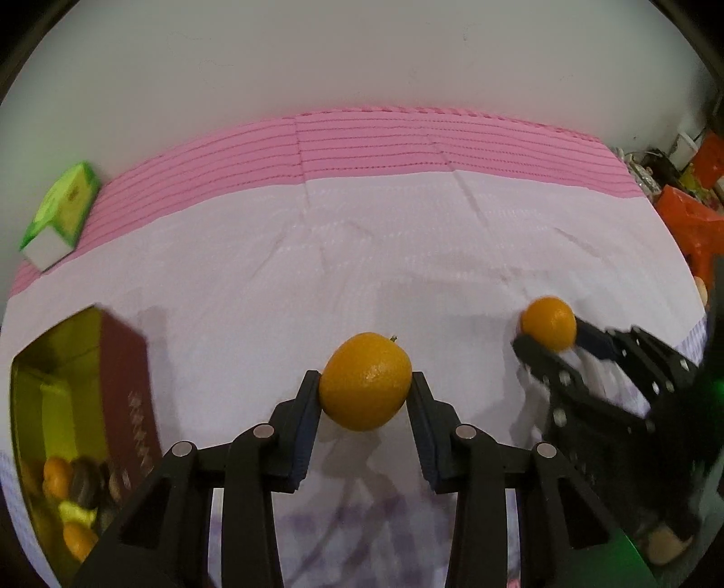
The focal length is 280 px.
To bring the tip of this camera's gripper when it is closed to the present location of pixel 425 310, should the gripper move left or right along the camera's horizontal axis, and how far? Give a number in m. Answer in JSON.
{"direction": "right", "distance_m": 0.039}

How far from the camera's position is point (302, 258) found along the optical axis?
18.6cm

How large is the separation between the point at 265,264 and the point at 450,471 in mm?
167

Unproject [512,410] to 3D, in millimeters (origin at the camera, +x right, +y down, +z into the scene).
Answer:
(91, 64, 144)

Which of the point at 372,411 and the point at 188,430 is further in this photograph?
the point at 188,430

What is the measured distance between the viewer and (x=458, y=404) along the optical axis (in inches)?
5.74

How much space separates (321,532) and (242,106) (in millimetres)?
407

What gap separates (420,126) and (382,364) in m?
0.301

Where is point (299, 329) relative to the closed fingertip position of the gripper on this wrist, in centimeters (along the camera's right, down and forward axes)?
(-3.8, -2.1, 3.2)

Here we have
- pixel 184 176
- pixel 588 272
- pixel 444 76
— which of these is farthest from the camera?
pixel 444 76

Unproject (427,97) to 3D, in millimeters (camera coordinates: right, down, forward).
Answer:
(87, -280, 290)

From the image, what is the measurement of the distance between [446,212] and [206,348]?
0.205m

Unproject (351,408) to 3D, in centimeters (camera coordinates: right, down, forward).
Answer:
(-0.4, 3.8, 9.8)

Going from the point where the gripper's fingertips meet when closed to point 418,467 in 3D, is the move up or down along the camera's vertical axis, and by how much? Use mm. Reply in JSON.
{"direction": "down", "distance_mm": 52}

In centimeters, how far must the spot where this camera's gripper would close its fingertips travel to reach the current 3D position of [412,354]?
4.1

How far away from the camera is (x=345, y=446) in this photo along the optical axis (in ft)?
0.440

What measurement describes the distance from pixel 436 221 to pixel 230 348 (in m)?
0.175

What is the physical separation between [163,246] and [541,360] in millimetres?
291

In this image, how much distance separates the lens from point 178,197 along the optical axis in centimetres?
21.7

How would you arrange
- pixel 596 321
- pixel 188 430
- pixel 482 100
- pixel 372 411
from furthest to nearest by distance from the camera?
pixel 482 100, pixel 596 321, pixel 188 430, pixel 372 411

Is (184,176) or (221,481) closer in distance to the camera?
(221,481)

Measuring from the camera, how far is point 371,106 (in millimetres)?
293

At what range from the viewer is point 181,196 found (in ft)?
0.714

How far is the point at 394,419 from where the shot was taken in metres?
0.142

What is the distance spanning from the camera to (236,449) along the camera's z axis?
2.60 inches

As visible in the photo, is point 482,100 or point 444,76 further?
point 482,100

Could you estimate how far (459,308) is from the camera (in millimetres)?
173
